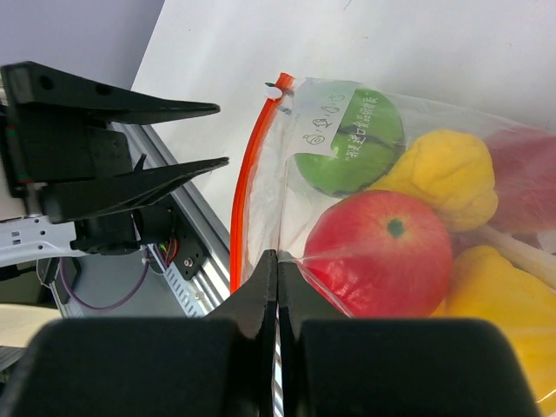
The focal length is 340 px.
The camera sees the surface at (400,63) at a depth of 33.0 centimeters.
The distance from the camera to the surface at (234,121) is 47.3 centimeters.
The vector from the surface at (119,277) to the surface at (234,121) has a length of 42.2 centimeters.
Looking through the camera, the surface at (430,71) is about 31.4 centimeters away.
